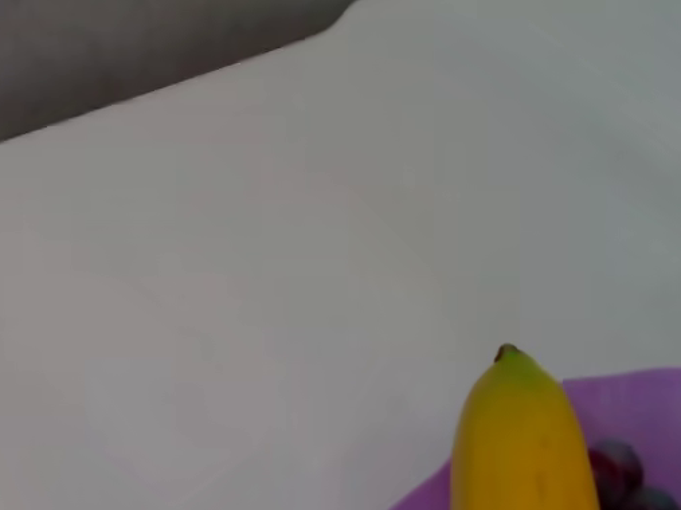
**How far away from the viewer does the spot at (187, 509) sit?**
~0.308m

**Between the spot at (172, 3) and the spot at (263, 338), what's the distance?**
~0.230m

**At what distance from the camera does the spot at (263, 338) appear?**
~0.361m

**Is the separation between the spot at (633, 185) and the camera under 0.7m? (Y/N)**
Y

